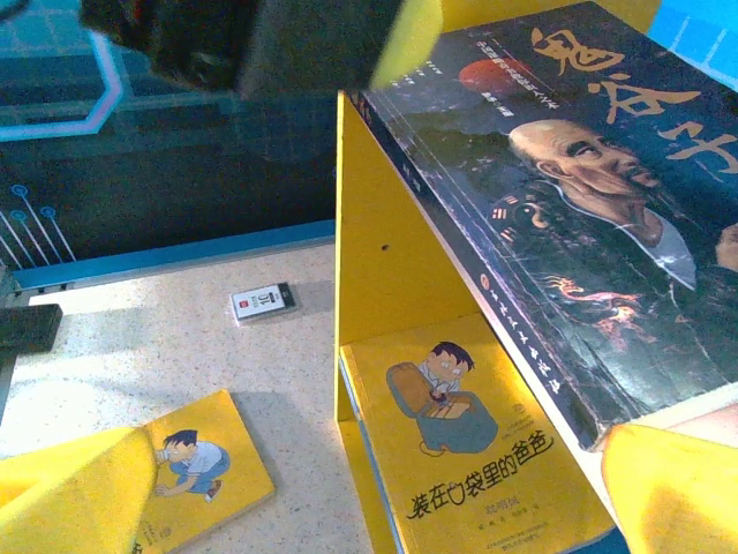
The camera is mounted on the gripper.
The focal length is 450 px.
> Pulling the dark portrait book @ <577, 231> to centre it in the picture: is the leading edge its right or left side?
left
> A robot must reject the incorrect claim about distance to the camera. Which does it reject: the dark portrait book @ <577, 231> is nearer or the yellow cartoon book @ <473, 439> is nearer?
the yellow cartoon book is nearer
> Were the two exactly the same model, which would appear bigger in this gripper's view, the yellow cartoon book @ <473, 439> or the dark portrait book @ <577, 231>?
the dark portrait book
